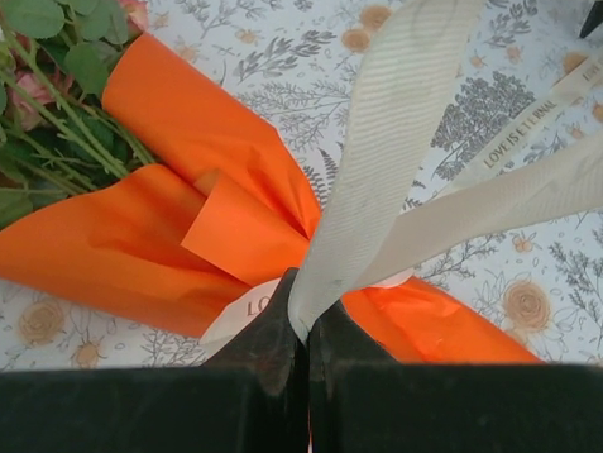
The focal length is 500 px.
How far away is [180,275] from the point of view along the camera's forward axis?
29.3 cm

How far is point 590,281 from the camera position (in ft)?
1.33

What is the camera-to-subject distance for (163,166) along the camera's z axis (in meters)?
0.32

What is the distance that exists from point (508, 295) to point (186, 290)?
0.822 feet

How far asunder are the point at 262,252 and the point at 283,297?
0.18 metres

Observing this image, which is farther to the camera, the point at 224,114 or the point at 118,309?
the point at 224,114

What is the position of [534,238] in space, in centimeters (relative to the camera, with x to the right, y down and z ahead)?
(19.6, 1.0, 41.4)

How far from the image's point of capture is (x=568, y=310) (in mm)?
391

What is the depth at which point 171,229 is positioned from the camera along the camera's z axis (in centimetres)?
31.7

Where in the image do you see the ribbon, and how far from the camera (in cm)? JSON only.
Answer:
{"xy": [386, 130], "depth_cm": 8.0}

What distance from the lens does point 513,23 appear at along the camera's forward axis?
0.52 m

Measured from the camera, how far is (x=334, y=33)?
1.551 feet

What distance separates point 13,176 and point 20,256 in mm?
53

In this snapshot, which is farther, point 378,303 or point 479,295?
point 479,295

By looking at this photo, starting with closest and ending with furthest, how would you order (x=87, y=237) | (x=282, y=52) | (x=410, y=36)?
(x=410, y=36), (x=87, y=237), (x=282, y=52)

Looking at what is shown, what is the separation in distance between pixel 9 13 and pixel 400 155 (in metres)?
0.34

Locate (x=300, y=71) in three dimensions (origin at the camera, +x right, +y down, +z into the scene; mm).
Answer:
(-1, -141, 447)

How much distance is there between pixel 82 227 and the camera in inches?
11.77
